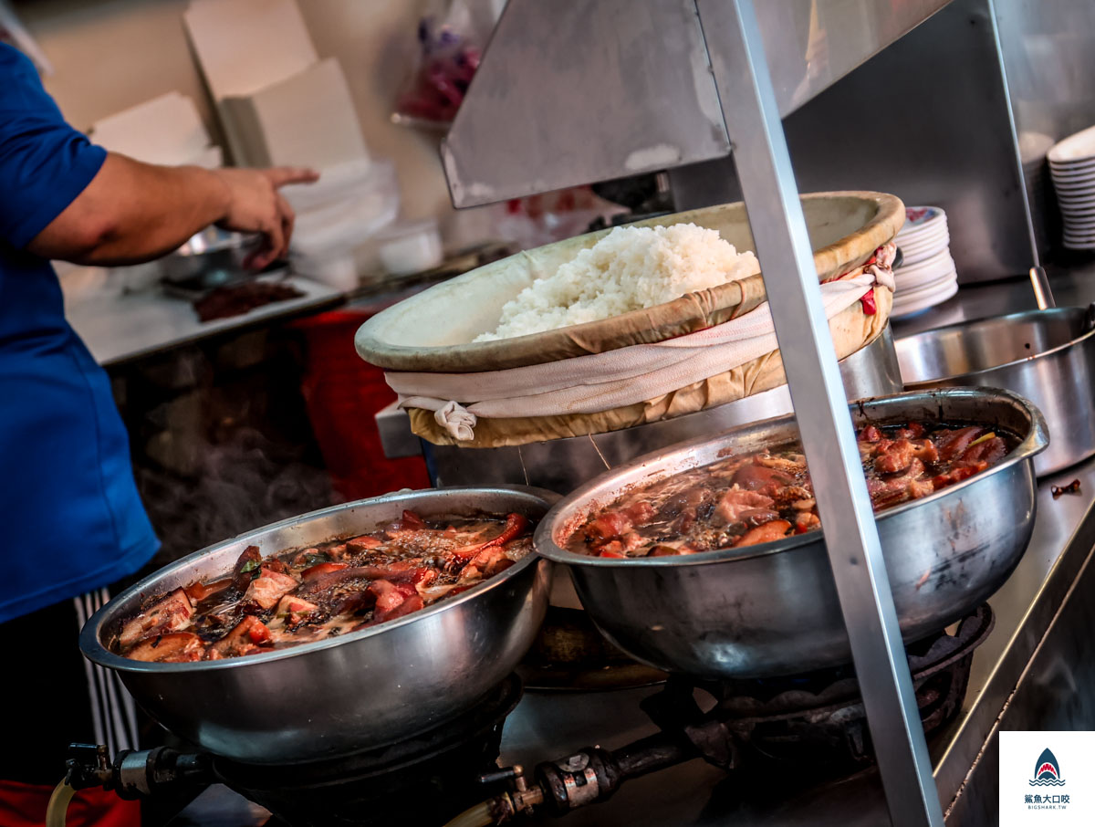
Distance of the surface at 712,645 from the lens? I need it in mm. 1306 mm.
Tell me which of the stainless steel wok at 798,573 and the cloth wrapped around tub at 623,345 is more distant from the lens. The cloth wrapped around tub.
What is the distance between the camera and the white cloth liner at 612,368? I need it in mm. 1606 mm.
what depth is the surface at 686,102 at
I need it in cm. 117.3 cm.
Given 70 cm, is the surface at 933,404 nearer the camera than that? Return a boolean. False
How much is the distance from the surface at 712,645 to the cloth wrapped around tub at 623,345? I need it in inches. 15.9 in.
